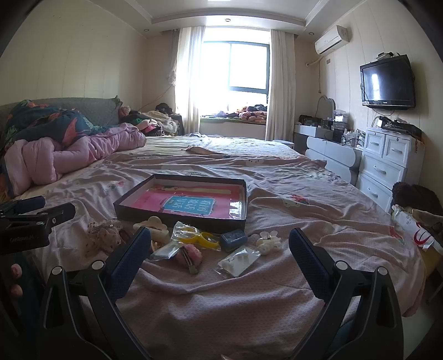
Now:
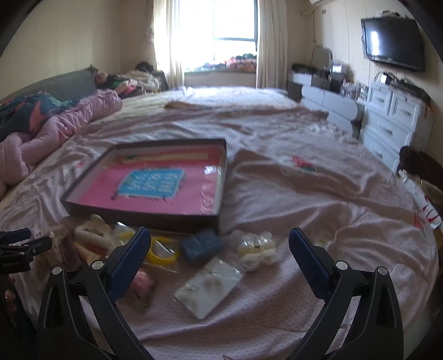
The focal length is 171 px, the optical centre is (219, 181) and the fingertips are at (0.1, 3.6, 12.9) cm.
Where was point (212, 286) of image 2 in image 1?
[242, 258]
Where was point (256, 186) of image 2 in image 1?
[266, 212]
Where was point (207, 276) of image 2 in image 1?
[239, 253]
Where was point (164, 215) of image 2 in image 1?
[210, 219]
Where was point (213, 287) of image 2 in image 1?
[242, 259]
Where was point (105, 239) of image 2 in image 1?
[163, 232]
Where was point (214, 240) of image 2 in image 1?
[242, 234]
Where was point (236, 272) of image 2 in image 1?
[256, 252]
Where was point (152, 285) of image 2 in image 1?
[201, 260]
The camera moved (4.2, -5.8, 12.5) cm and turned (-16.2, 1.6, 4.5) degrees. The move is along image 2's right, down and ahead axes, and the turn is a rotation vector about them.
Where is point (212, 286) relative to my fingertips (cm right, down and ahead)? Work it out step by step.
Match in image 1: (242, 258)
Lens distortion: large, but it has little effect on this depth
Corrected for the turn = (242, 258) rotated by (16.2, -1.6, -4.5) degrees = (239, 203)
Shift in y = 203 - 286 = -83 px
Pixels from centre = 203 - 181 = 22 px
Depth = (focal length * move down - pixels from centre * move ahead) / shift = (171 * (-5.8) - 22 * 12.5) / (-83) = (-991.8 - 275) / (-83) = -1266.8 / (-83) = 15.3 cm
Right of the camera: about -0.7 cm
Down from the camera: about 10.9 cm
Offset = (right, down, depth) - fingertips = (-0.7, 10.9, 15.3) - (0.1, 3.6, 12.9) = (-0.8, 7.3, 2.4) cm
If I closed now, would that point be between the fingertips? no
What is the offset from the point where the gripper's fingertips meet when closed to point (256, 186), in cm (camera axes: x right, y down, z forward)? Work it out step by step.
Match in image 1: (266, 212)
Lens distortion: small
Corrected for the turn = (266, 212) rotated by (16.2, -1.6, -4.5) degrees = (261, 160)
Shift in y = 160 - 186 = -26 px
Pixels from centre = 160 - 181 = -21 px
Depth = (focal length * move down - pixels from centre * move ahead) / shift = (171 * (-5.8) - (-21) * 12.5) / (-26) = (-991.8 - (-262.5)) / (-26) = -729.3 / (-26) = 28.0 cm
Right of the camera = (x - centre x) * depth / focal length = (256 - 219) * 28.0 / 171 = 6.1 cm
Down from the camera = (y - centre y) * depth / focal length = (186 - 181) * 28.0 / 171 = 0.8 cm
Offset = (right, down, depth) - fingertips = (6.1, 0.8, 28.0) - (0.1, 3.6, 12.9) = (6.0, -2.8, 15.1) cm
If I closed now, would that point be between the fingertips? no
